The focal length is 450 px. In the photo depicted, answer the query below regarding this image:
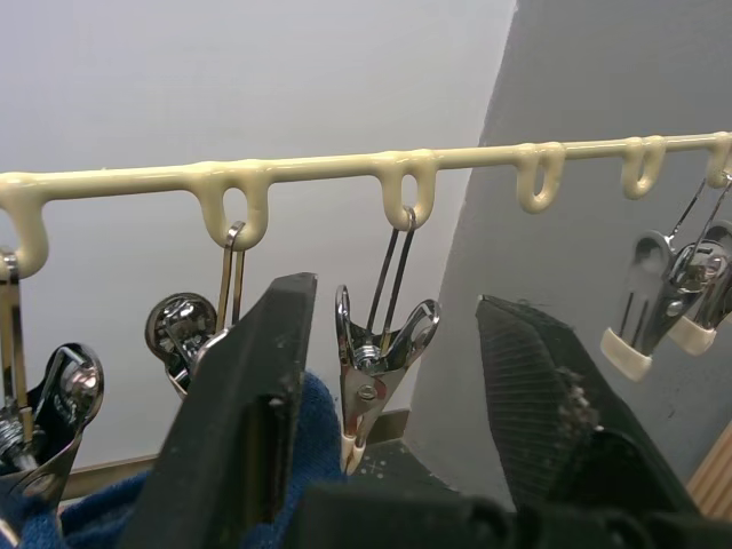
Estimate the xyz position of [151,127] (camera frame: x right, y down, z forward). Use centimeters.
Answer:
(-29.7, -21.2, 62.9)

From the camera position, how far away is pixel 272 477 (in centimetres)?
6.7

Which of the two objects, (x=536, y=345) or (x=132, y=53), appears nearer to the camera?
(x=536, y=345)

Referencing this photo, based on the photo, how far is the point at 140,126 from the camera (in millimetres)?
623

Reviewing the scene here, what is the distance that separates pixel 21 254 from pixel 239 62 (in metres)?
0.603

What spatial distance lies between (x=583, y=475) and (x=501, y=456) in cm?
2.0

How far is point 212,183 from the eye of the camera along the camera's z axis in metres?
0.119

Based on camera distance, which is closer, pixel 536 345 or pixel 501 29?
pixel 536 345

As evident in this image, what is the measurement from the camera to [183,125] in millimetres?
643

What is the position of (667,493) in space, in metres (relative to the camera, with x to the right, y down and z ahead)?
(0.040, 0.028, 0.059)

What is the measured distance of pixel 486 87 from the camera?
828 mm

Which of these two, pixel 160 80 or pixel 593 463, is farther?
pixel 160 80

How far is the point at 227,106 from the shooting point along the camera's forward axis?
2.147 ft

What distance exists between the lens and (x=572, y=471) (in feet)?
0.214

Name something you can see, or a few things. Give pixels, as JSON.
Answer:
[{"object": "metal clip", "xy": [382, 349]}]

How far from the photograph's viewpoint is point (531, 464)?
0.073 metres

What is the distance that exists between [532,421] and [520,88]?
2.727 feet

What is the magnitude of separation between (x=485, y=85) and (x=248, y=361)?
2.879ft
